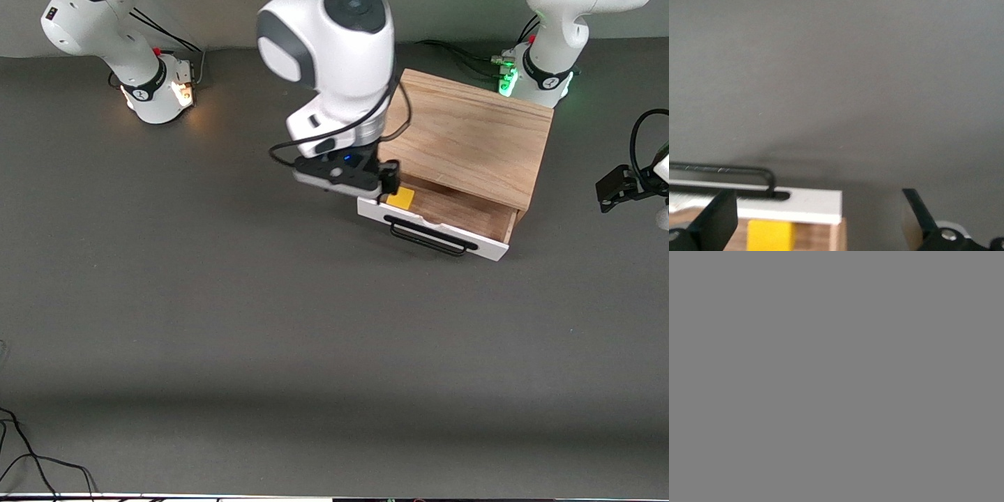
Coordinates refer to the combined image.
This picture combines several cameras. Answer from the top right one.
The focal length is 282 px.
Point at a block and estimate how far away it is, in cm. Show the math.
Position in the image: (771, 241)
Edges: (746, 240), (793, 242)
Size in pixels = √((793 − 746)² + (242 − 240)²) = 47 px
Physical size ≈ 5.4 cm
Distance = focal length × physical size ÷ size in pixels = 282 × 5.4 ÷ 47 = 32.4 cm
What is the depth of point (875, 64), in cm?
48.4
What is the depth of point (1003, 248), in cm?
9.5
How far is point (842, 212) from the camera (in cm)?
49.1
